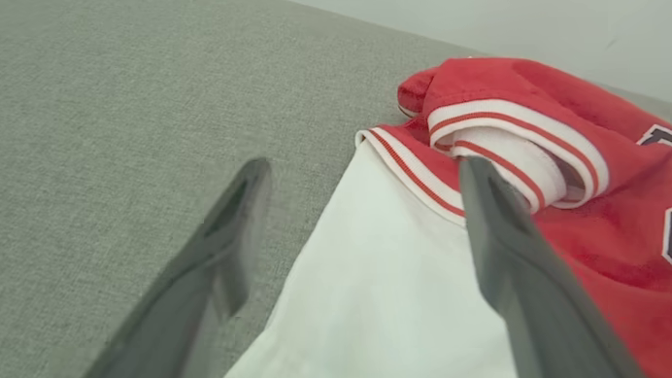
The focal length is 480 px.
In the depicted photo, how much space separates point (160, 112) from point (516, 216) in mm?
228

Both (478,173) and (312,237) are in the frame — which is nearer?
(478,173)

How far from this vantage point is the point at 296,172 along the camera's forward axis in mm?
248

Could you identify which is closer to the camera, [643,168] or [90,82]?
[643,168]

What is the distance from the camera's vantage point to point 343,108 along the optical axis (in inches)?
11.70

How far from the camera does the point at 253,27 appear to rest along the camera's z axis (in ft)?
1.222

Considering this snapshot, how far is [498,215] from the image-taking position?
0.089m

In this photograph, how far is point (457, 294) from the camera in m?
0.197

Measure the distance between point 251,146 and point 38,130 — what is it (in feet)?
0.350

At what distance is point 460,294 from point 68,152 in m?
0.198

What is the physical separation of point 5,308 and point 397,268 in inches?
5.96

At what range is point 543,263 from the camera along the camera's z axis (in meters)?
0.077

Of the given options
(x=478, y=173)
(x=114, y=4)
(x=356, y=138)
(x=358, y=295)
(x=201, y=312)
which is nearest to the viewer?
(x=201, y=312)

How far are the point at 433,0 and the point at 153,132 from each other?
441 mm

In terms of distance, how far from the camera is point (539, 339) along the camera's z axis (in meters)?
0.070

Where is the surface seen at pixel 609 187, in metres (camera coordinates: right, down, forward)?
(0.132, -0.001, 0.220)

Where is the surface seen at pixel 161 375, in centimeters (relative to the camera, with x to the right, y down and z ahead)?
(-2.4, 2.6, 6.8)

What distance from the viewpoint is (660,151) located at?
22.6 cm

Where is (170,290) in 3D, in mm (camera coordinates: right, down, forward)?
(-26, 16, 78)

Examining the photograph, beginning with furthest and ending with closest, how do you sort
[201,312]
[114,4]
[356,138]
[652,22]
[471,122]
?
[652,22]
[114,4]
[356,138]
[471,122]
[201,312]

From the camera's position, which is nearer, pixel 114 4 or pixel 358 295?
pixel 358 295

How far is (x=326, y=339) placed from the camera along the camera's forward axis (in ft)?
0.618
